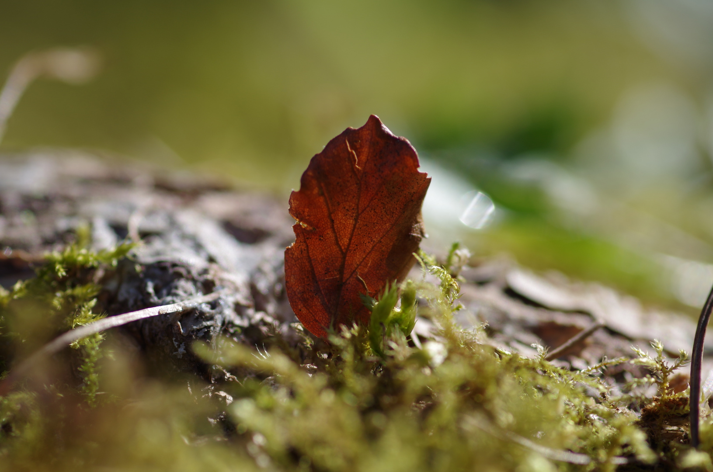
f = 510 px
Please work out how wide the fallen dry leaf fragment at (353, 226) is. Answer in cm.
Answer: 1.9 centimeters.
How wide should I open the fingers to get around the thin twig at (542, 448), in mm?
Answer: 1 millimeter.
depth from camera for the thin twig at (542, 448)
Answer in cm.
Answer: 5.5 centimeters.
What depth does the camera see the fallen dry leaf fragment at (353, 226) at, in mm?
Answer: 72 millimeters.
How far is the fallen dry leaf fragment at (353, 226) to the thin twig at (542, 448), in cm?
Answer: 3.6 centimeters.
